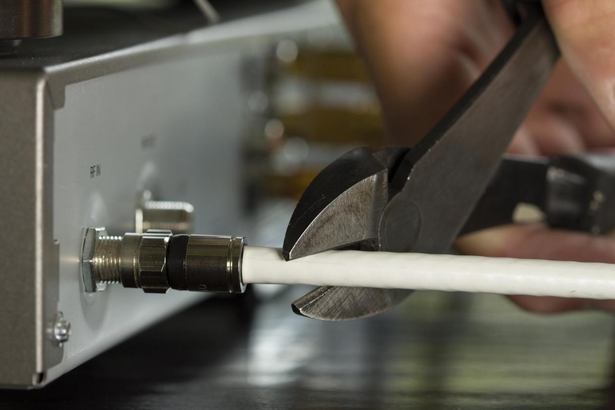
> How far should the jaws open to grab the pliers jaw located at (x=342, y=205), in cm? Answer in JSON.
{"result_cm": 1.7}
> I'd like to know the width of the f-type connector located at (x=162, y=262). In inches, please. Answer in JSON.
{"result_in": 0.5}
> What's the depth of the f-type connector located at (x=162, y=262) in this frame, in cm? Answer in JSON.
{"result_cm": 23.4}
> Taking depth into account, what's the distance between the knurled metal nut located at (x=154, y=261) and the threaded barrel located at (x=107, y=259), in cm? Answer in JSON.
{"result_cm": 0.9}
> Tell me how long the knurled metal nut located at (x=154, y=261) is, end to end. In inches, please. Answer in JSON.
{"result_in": 0.5}
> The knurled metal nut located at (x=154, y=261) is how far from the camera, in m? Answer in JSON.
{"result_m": 0.235}
